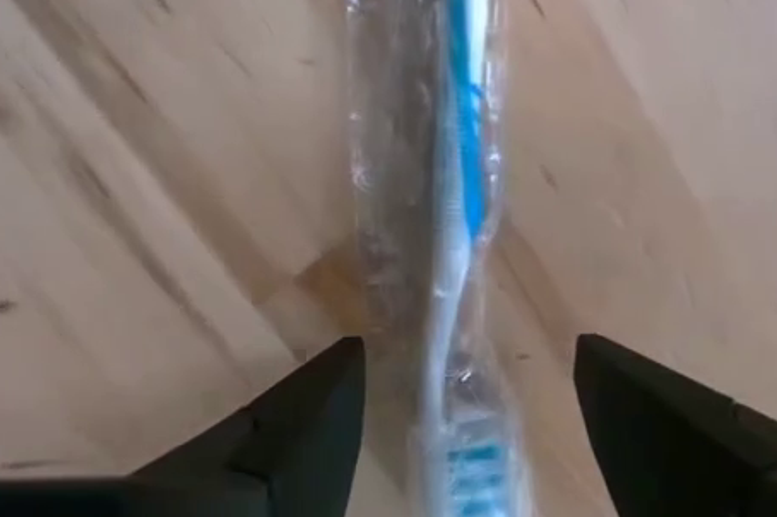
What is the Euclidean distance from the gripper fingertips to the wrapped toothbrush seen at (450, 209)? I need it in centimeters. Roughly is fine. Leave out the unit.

3

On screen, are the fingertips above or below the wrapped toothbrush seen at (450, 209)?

below

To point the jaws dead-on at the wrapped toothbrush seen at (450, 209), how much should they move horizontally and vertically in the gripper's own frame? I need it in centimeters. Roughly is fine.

left: 1, then up: 3

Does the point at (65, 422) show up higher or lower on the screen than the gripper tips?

lower

